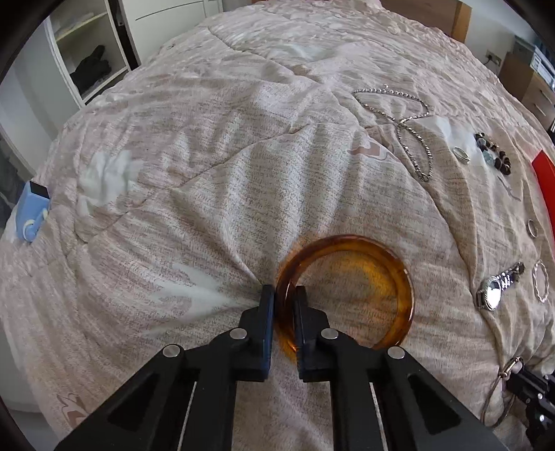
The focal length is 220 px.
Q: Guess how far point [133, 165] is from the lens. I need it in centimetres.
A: 14.5 cm
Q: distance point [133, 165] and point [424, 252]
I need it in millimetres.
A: 219 mm
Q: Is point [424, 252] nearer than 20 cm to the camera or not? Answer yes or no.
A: Yes
